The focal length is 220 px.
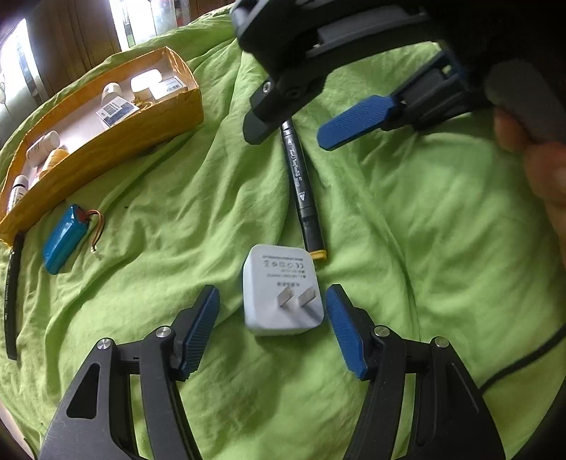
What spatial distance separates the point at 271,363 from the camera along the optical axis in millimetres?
107

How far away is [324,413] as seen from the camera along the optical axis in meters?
0.09

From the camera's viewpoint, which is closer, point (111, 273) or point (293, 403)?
point (293, 403)

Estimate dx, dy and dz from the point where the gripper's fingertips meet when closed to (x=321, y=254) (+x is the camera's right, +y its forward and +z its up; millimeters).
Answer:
(32, 8, 20)

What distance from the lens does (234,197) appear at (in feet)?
0.53

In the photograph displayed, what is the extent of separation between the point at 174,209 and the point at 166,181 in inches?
1.17

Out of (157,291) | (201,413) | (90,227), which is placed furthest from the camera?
(90,227)

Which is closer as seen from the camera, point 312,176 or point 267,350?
point 267,350

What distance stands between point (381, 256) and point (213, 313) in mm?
113

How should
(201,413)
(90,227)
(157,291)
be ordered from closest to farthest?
(201,413) → (157,291) → (90,227)

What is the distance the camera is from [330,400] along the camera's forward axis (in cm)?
8.9

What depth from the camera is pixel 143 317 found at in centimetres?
10.6

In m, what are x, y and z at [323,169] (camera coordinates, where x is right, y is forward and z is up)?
(0.042, 0.171, 0.052)

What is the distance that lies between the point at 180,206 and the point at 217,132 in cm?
7.4

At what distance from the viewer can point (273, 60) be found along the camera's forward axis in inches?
2.15

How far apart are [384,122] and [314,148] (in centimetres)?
8.6

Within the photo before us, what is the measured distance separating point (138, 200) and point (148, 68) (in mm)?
285

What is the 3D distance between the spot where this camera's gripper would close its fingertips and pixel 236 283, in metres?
0.02

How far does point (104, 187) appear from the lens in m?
0.16

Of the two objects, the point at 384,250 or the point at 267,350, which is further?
the point at 384,250

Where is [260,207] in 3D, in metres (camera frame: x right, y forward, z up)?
(-0.009, 0.157, 0.018)

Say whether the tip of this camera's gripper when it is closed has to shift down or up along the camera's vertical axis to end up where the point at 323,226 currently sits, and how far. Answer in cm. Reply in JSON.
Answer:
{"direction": "up", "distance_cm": 3.9}

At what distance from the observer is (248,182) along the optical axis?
16.6 cm

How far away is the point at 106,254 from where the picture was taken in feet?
0.44

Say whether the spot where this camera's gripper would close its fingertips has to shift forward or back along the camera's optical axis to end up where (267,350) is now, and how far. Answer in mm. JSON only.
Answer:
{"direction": "back", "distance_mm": 19}

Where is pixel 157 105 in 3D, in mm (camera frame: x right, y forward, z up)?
(-101, 150, 113)

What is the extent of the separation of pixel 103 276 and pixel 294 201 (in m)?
0.16
